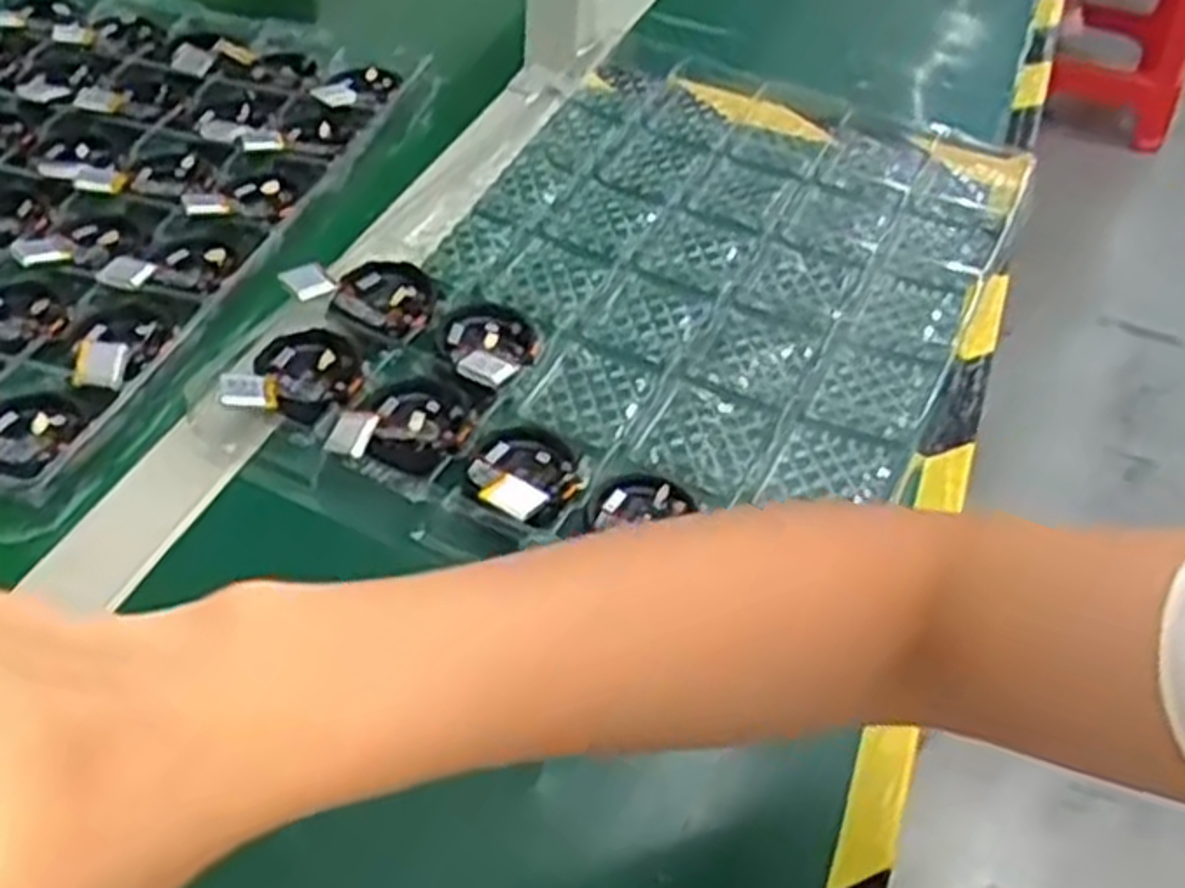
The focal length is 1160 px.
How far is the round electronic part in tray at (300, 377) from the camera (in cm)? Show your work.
Edge pixels: (224, 405), (342, 335)
Actual span ≈ 6.3 cm
Span in the image = √((342 - 224)² + (405 - 335)²) = 137 px
Distance = focal length × actual span / span in the image = 1160 × 6.3 / 137 = 53.3 cm
